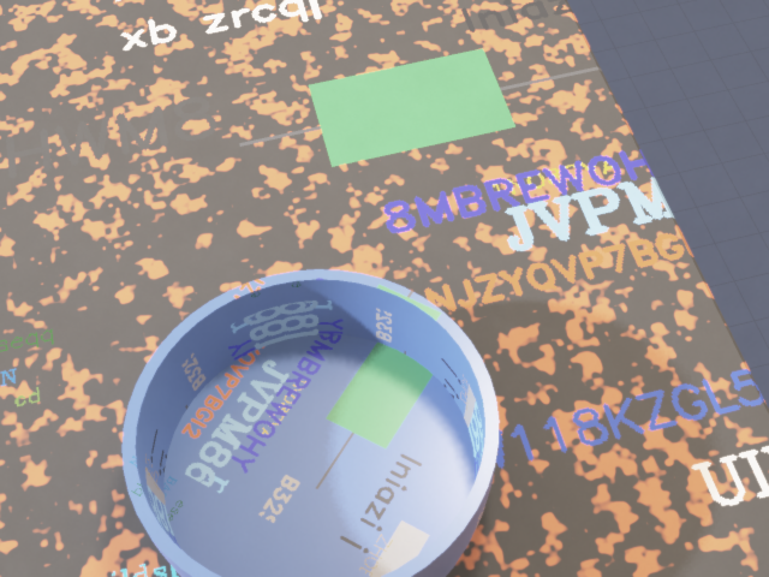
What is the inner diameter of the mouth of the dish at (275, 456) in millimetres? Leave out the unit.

131

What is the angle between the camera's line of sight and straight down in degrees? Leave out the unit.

34

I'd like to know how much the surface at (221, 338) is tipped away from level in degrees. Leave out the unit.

85

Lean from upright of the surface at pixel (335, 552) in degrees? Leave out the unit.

90

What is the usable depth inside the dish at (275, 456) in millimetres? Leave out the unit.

37

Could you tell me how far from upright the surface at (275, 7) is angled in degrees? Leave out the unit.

90

